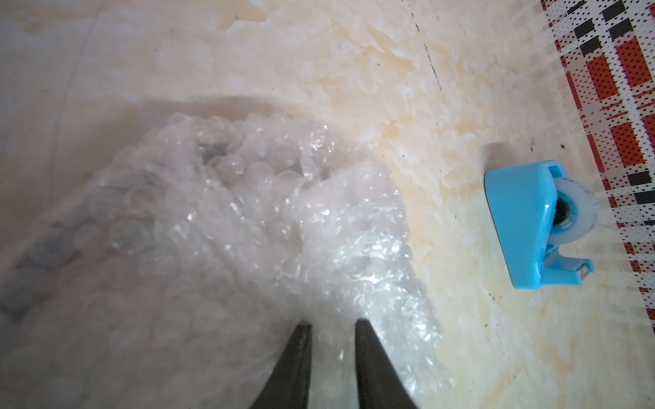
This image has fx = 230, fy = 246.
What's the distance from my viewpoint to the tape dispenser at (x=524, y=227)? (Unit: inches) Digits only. 7.4
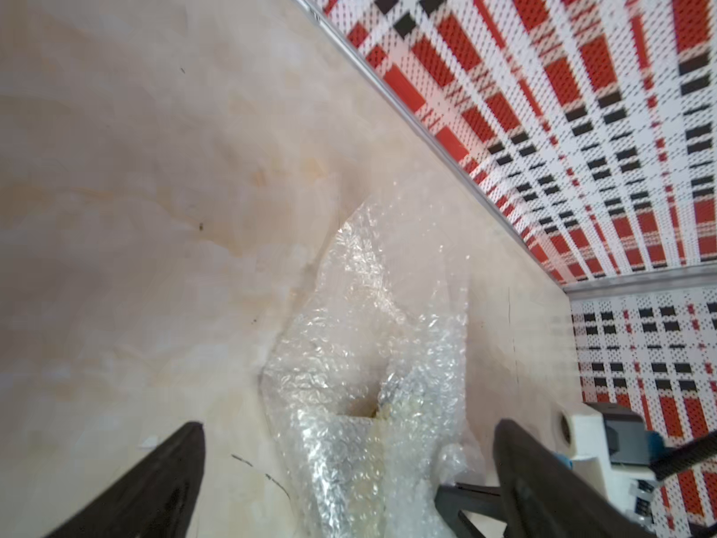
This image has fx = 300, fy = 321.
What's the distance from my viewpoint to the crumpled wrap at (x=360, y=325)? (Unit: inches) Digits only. 9.6
